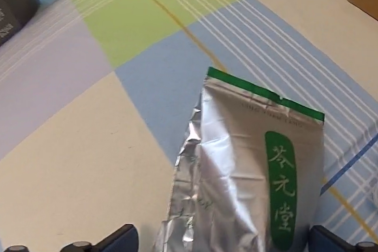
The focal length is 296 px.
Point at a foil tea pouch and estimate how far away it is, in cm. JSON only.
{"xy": [249, 182], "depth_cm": 12.2}
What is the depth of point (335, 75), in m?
0.20
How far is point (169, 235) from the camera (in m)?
0.14
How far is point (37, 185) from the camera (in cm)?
18.2
